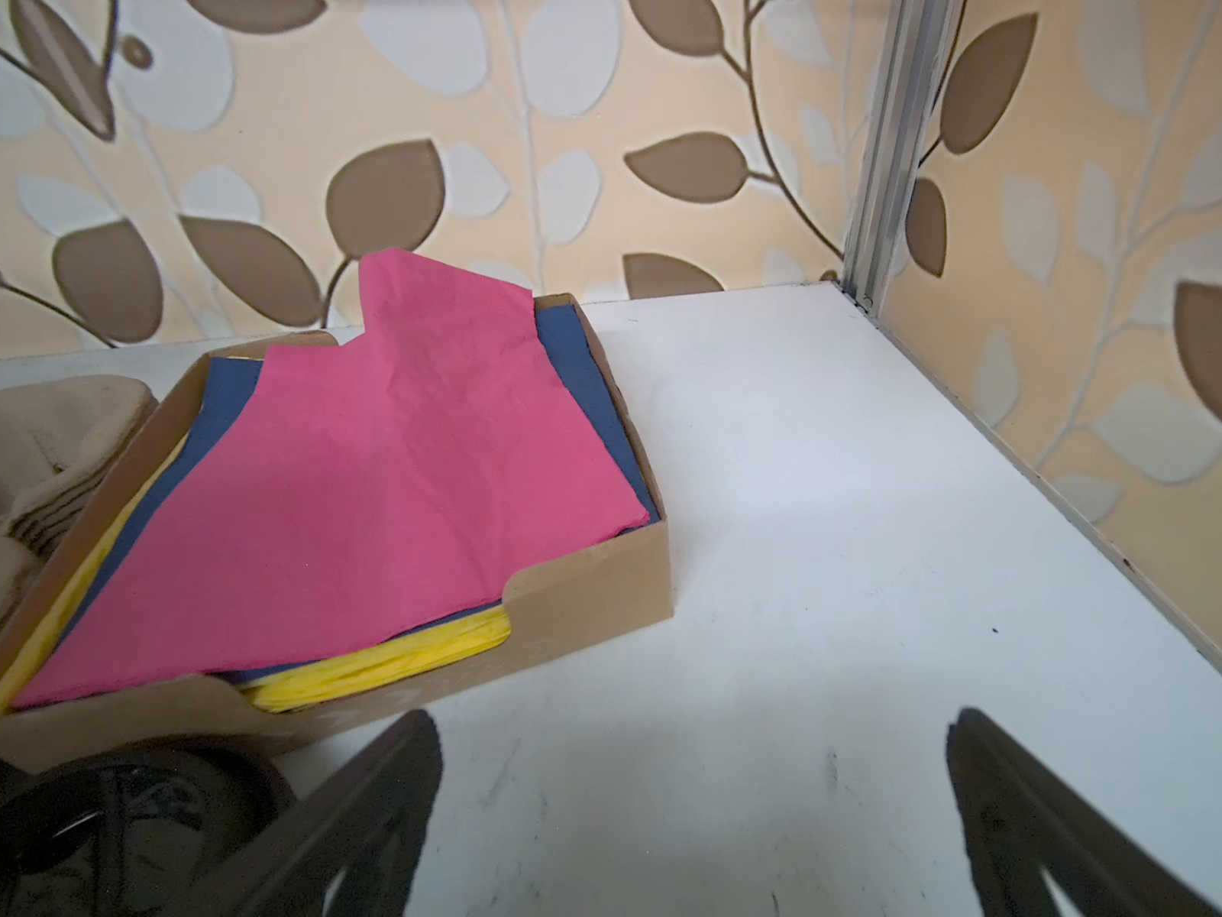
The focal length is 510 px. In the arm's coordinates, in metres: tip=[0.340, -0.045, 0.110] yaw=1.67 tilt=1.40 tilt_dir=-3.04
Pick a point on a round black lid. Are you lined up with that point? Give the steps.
Round black lid: pixel (99, 826)
Going straight down, the gripper lands at: (693, 915)
Gap right in the picture ≈ -0.165 m
Gap up in the picture ≈ 0.010 m
Picture right, in the arm's axes = (cos(yaw), sin(yaw)) = (cos(1.67), sin(1.67)) = (-0.099, 0.995)
Picture up, in the arm's axes = (-sin(yaw), cos(yaw)) = (-0.995, -0.099)
Move = gap right × picture right + gap up × picture up = -0.165 × (-0.099, 0.995) + 0.010 × (-0.995, -0.099) = (0.006, -0.165) m
New position = tip + move = (0.340, -0.045) + (0.006, -0.165) = (0.346, -0.210) m
Distance to move = √(0.006² + (-0.165)²) = 0.165 m
Lined up (within 0.02 m)? 0.165 ≥ 0.02, so no
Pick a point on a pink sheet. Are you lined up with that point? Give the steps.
Pink sheet: pixel (370, 492)
Going straight down, the gripper lands at: (693, 915)
Gap right in the picture ≈ -0.137 m
Gap up in the picture ≈ 0.118 m
Picture right, in the arm's axes = (cos(yaw), sin(yaw)) = (cos(1.67), sin(1.67)) = (-0.099, 0.995)
Picture up, in the arm's axes = (-sin(yaw), cos(yaw)) = (-0.995, -0.099)
Move = gap right × picture right + gap up × picture up = -0.137 × (-0.099, 0.995) + 0.118 × (-0.995, -0.099) = (-0.104, -0.148) m
New position = tip + move = (0.340, -0.045) + (-0.104, -0.148) = (0.236, -0.193) m
Distance to move = √((-0.104)² + (-0.148)²) = 0.181 m
Lined up (within 0.02 m)? 0.181 ≥ 0.02, so no
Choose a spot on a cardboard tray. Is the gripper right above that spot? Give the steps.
Cardboard tray: pixel (593, 587)
Going straight down, the gripper lands at: (693, 915)
Gap right in the picture ≈ -0.037 m
Gap up in the picture ≈ 0.082 m
Picture right, in the arm's axes = (cos(yaw), sin(yaw)) = (cos(1.67), sin(1.67)) = (-0.099, 0.995)
Picture up, in the arm's axes = (-sin(yaw), cos(yaw)) = (-0.995, -0.099)
Move = gap right × picture right + gap up × picture up = -0.037 × (-0.099, 0.995) + 0.082 × (-0.995, -0.099) = (-0.078, -0.045) m
New position = tip + move = (0.340, -0.045) + (-0.078, -0.045) = (0.262, -0.090) m
Distance to move = √((-0.078)² + (-0.045)²) = 0.090 m
Lined up (within 0.02 m)? 0.090 ≥ 0.02, so no
